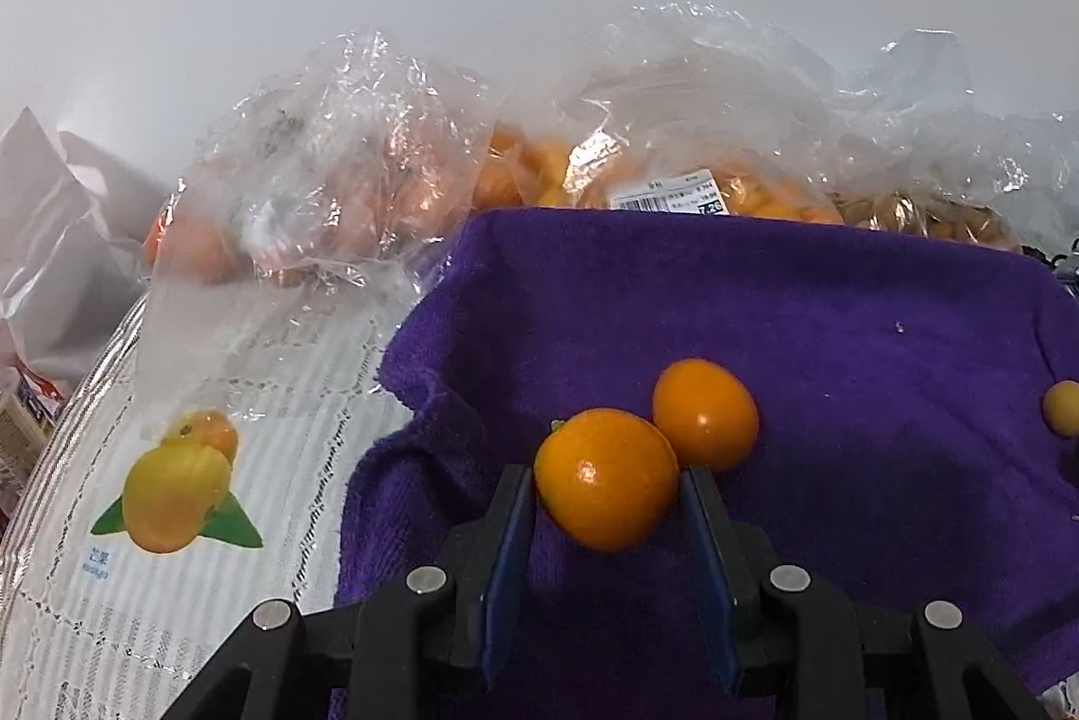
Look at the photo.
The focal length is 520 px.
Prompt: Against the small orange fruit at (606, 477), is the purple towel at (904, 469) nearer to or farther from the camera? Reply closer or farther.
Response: Farther.

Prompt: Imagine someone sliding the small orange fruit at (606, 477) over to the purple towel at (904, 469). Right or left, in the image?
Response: Right.

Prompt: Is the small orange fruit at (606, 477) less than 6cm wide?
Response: Yes.

